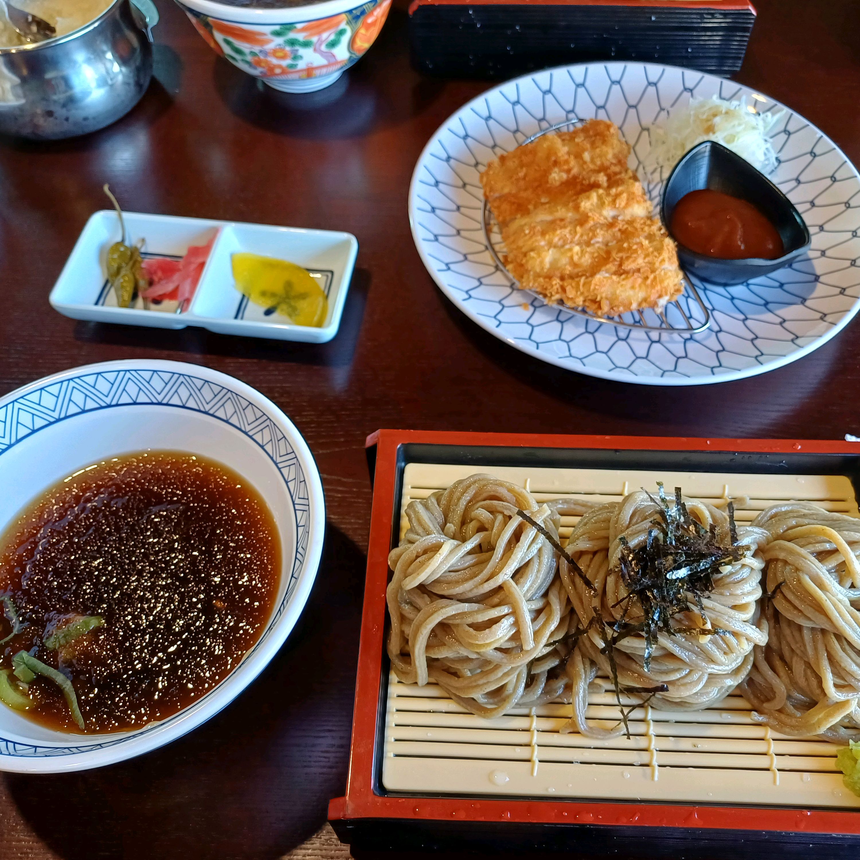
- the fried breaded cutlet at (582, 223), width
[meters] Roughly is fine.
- I'd put it at 0.08 meters.
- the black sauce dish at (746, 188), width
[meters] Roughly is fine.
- I'd put it at 0.07 meters.
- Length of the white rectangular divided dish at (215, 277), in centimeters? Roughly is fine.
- I make the white rectangular divided dish at (215, 277) about 14 centimeters.
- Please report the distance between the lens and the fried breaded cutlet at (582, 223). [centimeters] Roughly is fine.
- It's roughly 45 centimeters from the lens.
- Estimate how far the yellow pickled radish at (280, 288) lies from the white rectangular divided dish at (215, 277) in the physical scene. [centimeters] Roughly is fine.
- Estimated: 3 centimeters.
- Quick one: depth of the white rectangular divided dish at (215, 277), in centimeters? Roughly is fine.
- 45 centimeters.
